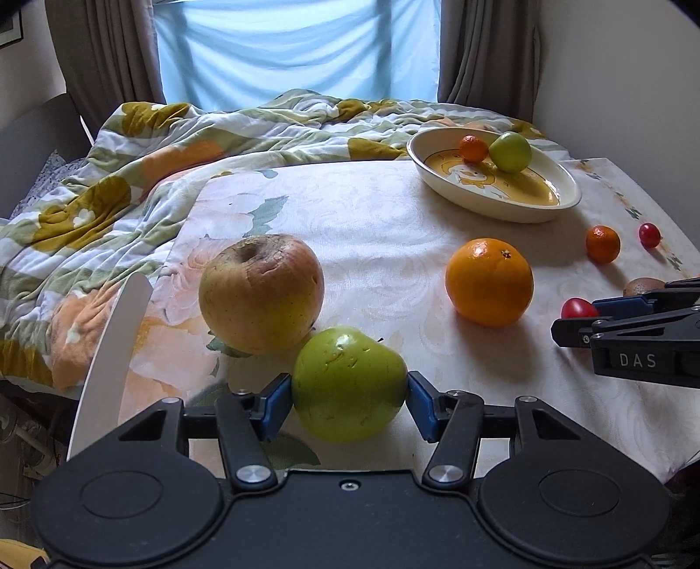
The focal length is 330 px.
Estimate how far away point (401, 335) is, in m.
0.196
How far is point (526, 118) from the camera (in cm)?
115.1
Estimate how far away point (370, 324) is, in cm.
20.2
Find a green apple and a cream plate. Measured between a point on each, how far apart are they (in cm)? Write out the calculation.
Green apple: at (348, 382), depth ≈ 12.2 cm
Cream plate: at (536, 194), depth ≈ 30.1 cm
Difference in the image plane ≈ 25.3 cm
Depth difference = 30.1 − 12.2 = 17.9 cm
Straight-line distance = √(difference in the image plane² + depth difference²) = √(25.3² + 17.9²) = 31.0 cm
